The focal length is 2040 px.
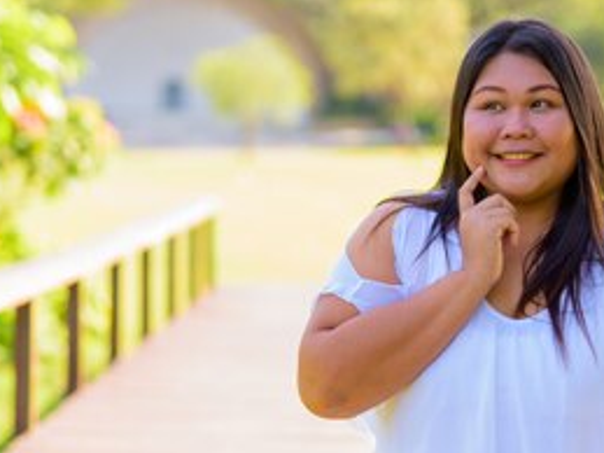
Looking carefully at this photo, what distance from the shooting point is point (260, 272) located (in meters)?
15.7

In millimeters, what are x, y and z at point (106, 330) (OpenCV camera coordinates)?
(-915, 485, 9520)

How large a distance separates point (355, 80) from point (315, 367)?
48837mm

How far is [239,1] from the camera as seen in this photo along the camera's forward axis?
5312 cm

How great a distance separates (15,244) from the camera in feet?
30.5

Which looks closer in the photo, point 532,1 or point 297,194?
point 297,194

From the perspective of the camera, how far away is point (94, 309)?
368 inches

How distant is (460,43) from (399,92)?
199 centimetres

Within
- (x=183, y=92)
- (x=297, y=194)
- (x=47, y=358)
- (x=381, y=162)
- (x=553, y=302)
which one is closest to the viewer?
(x=553, y=302)

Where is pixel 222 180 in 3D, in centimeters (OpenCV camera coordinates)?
(-118, -68, 3048)

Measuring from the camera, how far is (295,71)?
49.2 meters

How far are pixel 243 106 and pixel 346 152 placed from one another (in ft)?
11.9

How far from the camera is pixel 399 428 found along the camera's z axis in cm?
218

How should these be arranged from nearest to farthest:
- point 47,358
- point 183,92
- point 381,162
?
point 47,358 → point 381,162 → point 183,92

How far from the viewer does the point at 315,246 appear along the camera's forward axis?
1778 centimetres

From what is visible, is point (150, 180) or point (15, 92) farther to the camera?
point (150, 180)

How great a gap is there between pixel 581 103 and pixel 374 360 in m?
0.37

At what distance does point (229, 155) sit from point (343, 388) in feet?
135

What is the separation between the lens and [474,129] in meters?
2.26

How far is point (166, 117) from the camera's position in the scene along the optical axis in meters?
52.6

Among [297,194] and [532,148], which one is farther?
[297,194]

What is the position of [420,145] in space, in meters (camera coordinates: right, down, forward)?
(2.77, -1.87, 47.74)

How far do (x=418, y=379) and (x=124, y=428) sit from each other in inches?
164
